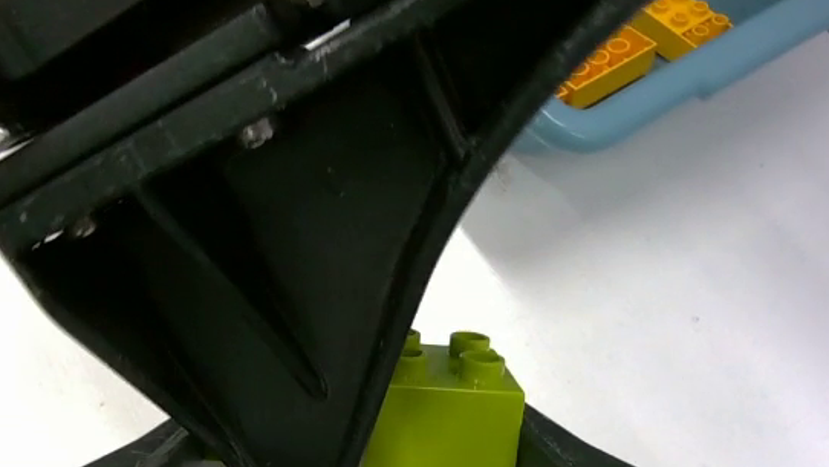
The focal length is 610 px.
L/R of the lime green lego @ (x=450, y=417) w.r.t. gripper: right
